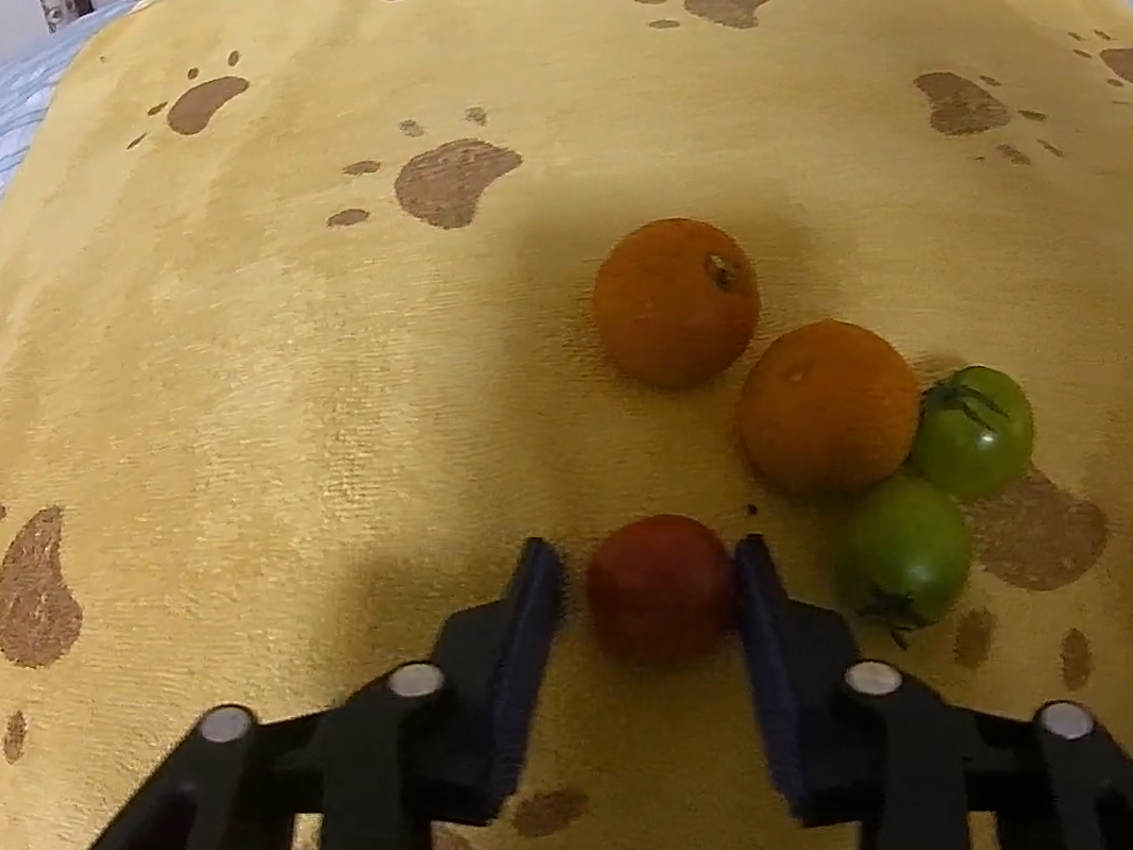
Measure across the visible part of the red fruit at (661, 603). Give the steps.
True span ≈ 2.7 cm
Endpoints: (656, 516), (665, 664)
Span in the image = √((665 - 656)² + (664 - 516)²) = 148 px
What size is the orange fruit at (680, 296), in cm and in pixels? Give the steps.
True span ≈ 3.8 cm
Endpoints: (615, 363), (735, 242)
Span in the image = √((735 - 615)² + (363 - 242)²) = 170 px
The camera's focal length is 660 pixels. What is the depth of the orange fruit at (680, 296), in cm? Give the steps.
Depth = focal length · true span / span in the image = 660 · 3.8 / 170 = 14.8 cm
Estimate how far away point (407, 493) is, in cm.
13.0
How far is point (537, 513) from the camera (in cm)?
13.0
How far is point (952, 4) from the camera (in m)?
0.269
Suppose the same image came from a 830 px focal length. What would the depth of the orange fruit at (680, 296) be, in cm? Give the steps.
Depth = focal length · true span / span in the image = 830 · 3.8 / 170 = 18.6 cm
